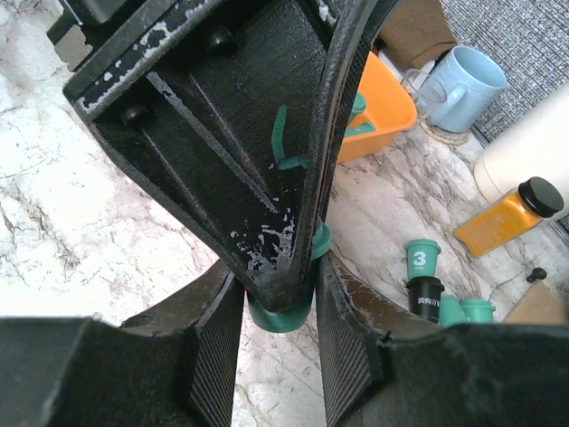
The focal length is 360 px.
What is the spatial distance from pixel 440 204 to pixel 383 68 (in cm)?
19.1

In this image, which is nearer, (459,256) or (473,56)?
(459,256)

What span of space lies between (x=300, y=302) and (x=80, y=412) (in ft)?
0.34

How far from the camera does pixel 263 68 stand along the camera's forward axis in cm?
8.8

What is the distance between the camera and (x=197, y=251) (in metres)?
0.32

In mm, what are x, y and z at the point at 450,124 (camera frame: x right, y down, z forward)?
(244, -131, 520)

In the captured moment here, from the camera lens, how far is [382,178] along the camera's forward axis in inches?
17.67

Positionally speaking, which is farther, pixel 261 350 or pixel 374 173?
pixel 374 173

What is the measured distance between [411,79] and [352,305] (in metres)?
0.48

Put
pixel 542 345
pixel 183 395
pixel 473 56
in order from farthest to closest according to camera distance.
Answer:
pixel 473 56 > pixel 183 395 > pixel 542 345

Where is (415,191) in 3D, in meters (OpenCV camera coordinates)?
(0.169, -0.029, 0.457)

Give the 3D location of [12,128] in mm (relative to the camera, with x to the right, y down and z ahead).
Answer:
(-249, -77, 322)

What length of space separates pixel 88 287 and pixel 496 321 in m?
0.41

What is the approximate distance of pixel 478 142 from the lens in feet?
1.85

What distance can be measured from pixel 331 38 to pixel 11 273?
0.29 m

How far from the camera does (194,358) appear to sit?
6.5cm

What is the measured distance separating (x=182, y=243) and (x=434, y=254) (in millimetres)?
254

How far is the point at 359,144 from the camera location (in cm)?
39.2

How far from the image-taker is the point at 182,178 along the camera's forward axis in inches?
4.00

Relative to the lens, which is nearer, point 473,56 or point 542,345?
point 542,345

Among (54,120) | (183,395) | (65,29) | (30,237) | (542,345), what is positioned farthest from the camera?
(54,120)

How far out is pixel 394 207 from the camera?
42.9 cm

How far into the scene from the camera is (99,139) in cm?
8.9
